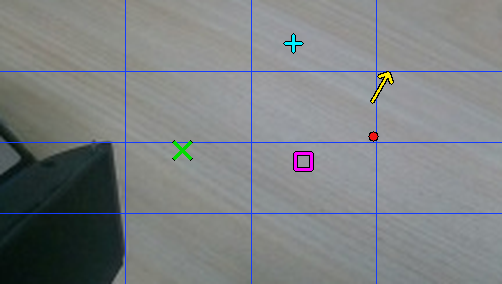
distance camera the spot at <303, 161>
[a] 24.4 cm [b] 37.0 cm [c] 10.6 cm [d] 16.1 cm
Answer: [d] 16.1 cm
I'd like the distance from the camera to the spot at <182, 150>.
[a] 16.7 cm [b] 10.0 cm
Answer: [a] 16.7 cm
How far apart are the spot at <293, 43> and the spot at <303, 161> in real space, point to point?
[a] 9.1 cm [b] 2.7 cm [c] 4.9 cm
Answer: [c] 4.9 cm
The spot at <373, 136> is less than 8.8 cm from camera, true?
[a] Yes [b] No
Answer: [b] No
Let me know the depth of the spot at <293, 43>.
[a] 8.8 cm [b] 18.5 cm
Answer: [b] 18.5 cm
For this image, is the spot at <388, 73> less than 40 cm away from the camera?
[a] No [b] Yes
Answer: [b] Yes
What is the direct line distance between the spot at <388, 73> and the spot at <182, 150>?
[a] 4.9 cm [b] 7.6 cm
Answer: [b] 7.6 cm
